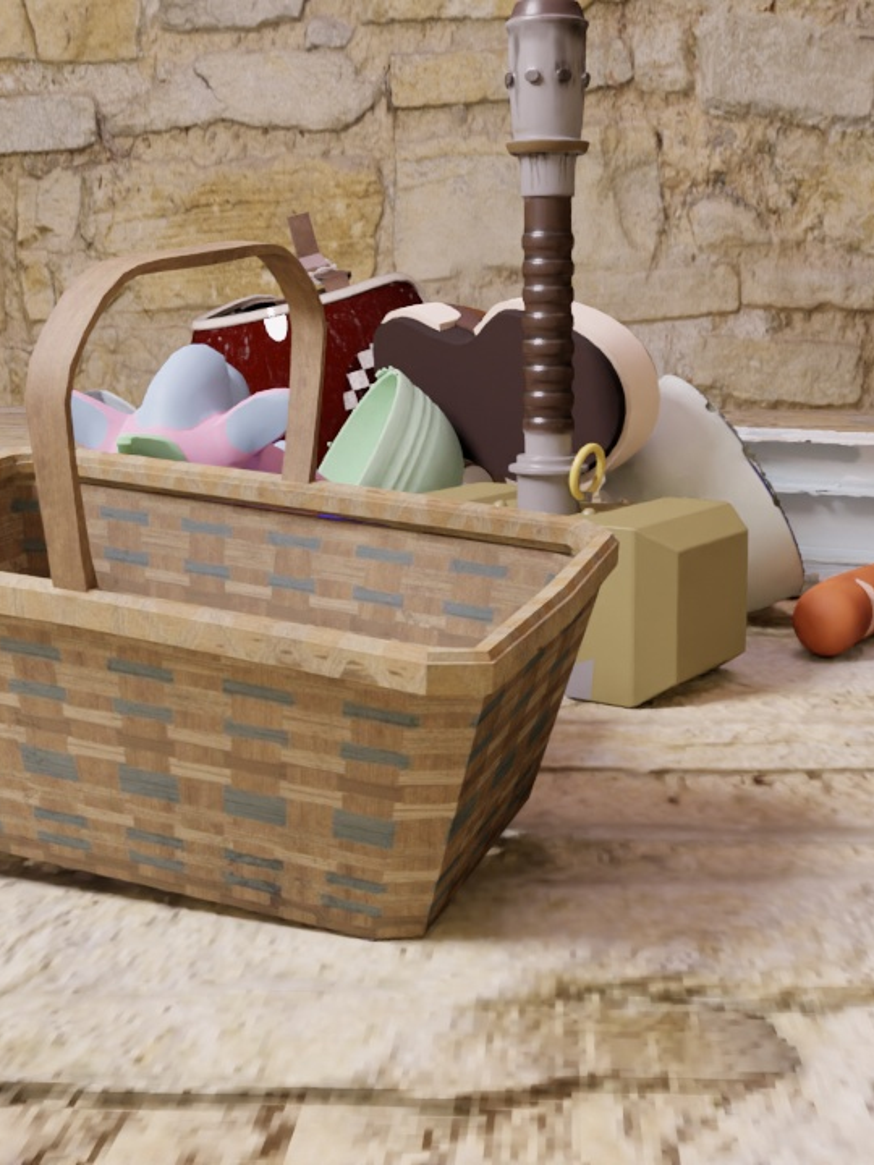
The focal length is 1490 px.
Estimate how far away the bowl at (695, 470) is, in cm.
89.1
